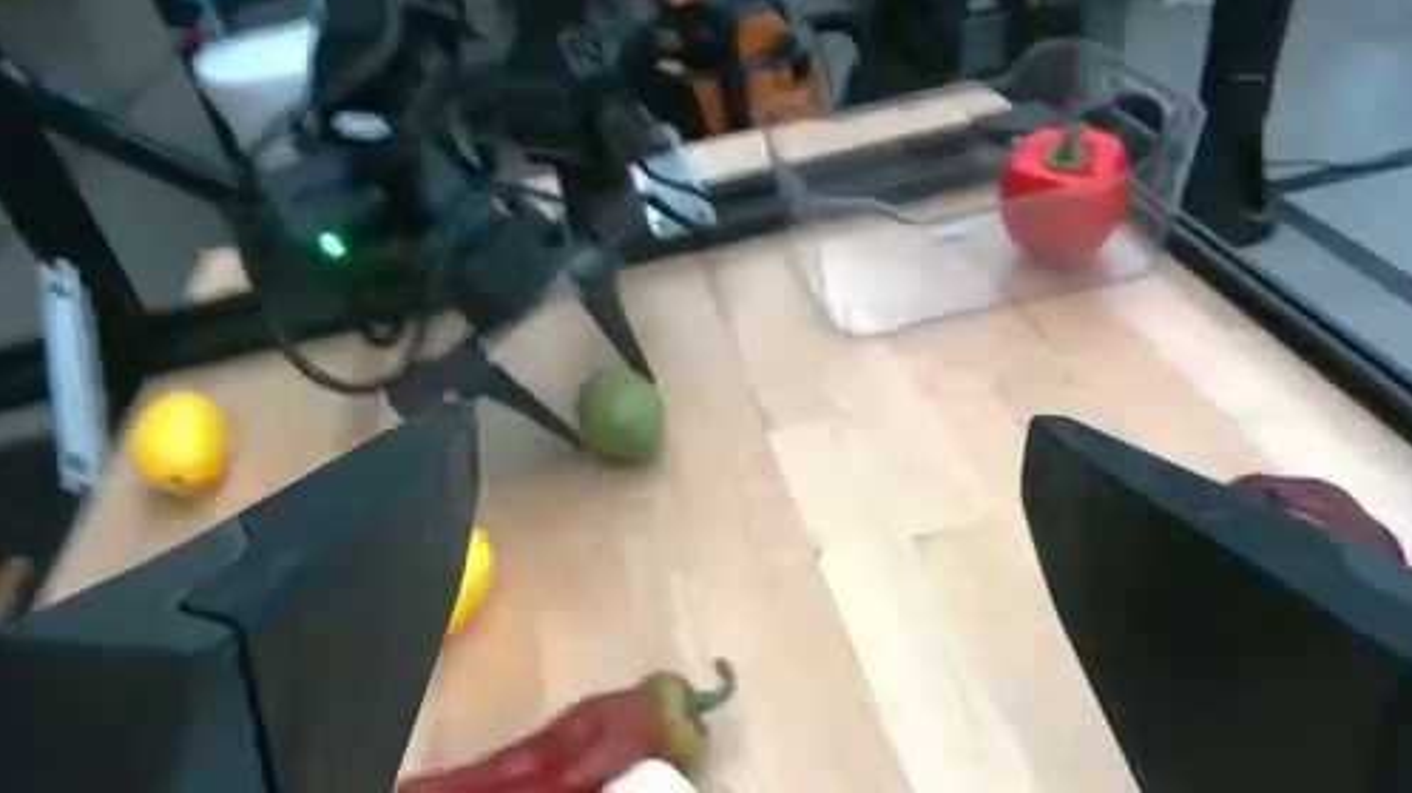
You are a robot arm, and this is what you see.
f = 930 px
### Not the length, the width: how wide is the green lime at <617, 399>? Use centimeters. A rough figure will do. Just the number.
5

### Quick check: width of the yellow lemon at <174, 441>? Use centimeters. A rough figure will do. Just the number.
6

